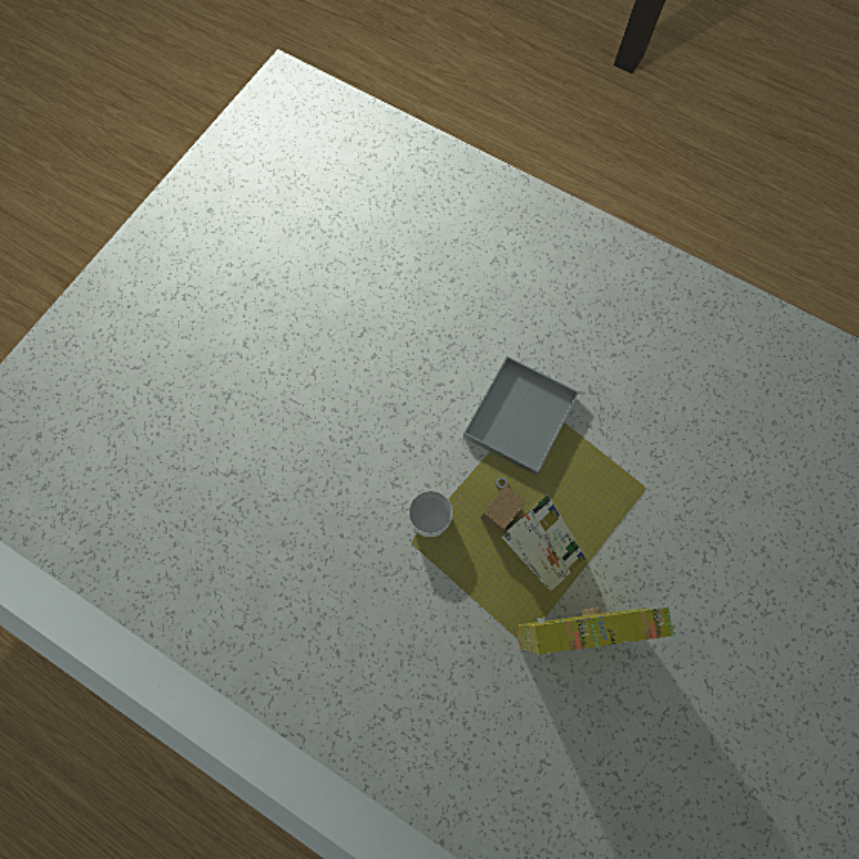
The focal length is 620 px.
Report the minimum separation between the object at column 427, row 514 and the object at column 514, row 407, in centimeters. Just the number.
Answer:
12.5
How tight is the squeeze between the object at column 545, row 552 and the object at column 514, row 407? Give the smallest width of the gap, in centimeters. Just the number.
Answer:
5.5
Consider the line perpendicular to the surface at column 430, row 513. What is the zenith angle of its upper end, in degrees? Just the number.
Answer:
0
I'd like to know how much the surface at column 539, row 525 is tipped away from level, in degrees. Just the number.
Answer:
39
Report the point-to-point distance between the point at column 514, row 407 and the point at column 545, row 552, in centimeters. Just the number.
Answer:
28.5
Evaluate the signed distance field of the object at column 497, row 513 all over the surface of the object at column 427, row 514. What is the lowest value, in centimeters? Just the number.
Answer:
5.3
